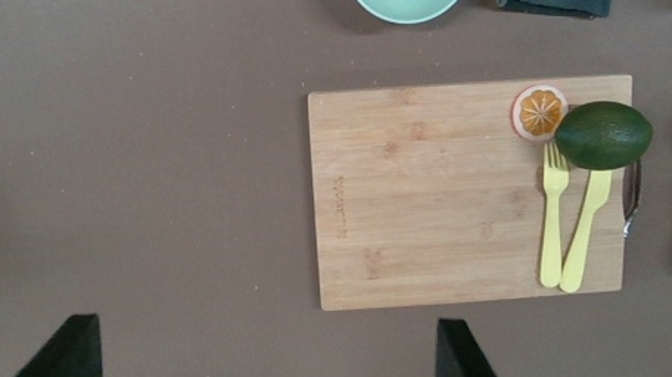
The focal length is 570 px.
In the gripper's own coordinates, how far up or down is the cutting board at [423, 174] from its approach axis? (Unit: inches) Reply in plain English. The up/down move of the end effector in its own frame that lines it up with the cutting board at [423, 174] is 1.6 in down.
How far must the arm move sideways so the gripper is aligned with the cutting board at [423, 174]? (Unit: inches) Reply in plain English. The side-to-side move that centers the gripper on the cutting board at [423, 174] is 5.1 in to the right.
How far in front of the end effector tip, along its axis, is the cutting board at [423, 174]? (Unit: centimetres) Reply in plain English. In the pointing direction, the distance still to close between the jaws and the cutting board at [423, 174] is 42.3 cm.
